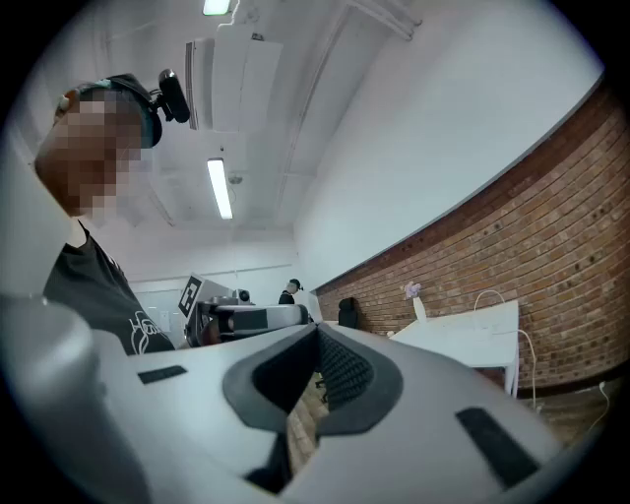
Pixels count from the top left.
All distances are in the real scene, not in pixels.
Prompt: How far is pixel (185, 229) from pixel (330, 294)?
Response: 3777 mm

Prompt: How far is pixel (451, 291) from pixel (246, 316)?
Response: 1302 mm

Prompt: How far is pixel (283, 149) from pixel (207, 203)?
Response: 1975 mm

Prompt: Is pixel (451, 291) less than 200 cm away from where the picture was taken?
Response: yes

